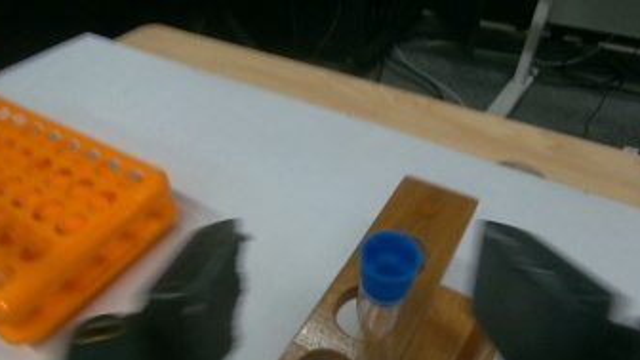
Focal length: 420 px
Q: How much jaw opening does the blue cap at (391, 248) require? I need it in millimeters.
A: around 15 mm
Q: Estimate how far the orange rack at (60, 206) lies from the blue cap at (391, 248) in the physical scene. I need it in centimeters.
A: around 22.2 cm
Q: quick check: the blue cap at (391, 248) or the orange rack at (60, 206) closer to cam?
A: the blue cap
